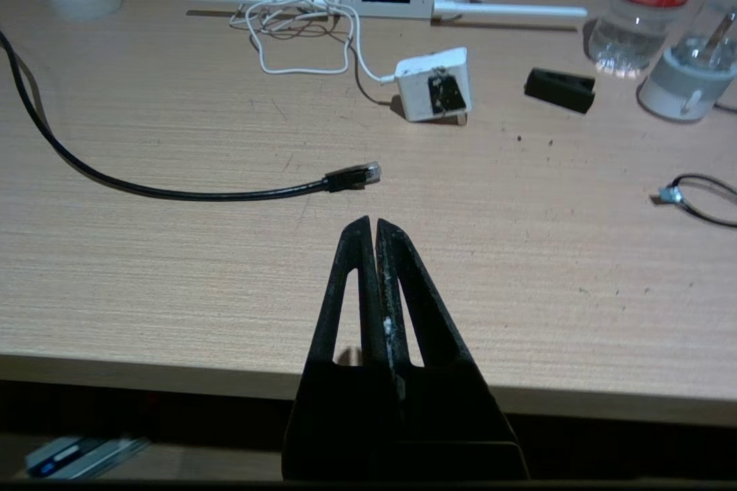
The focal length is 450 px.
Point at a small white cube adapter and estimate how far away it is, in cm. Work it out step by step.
Location: (432, 79)
Opposite edges: (398, 90), (468, 80)
Apparent span = sqrt((468 - 398)^2 + (90 - 80)^2) = 71 px
Real span: about 6.1 cm
Depth = focal length * real span / apparent span = 450 * 6.1 / 71 = 38.7 cm
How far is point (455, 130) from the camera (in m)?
0.41
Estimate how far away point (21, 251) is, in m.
0.30
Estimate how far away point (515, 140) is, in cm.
40.0
